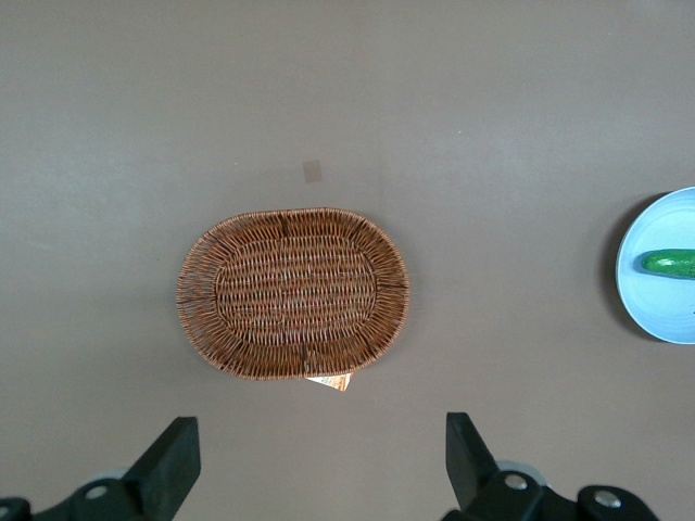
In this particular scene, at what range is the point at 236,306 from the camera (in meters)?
0.580

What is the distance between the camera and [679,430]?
0.631 m

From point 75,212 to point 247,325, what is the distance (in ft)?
0.901

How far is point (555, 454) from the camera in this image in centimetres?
62.7

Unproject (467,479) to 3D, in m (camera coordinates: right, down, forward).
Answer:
(0.031, 0.057, 0.112)

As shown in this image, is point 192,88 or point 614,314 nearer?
point 192,88

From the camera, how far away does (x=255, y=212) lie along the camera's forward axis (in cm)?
57.0

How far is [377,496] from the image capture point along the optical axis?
0.628m

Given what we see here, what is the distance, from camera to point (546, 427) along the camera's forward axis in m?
0.621

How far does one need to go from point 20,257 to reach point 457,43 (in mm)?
653

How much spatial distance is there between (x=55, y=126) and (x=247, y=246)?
0.293m

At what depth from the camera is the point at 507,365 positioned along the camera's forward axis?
0.609 meters

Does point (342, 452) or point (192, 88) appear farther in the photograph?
point (342, 452)

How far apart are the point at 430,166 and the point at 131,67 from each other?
0.412 meters

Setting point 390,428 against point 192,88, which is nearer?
point 192,88

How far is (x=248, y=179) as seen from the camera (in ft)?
1.857

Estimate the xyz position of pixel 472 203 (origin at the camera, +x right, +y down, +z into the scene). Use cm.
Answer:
(16.9, -8.7, 58.0)

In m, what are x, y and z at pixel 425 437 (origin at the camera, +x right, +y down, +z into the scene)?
(0.110, 0.253, 0.619)

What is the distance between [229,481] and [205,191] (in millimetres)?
422

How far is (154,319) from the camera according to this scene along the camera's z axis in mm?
584

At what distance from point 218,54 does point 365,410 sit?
52.7 centimetres
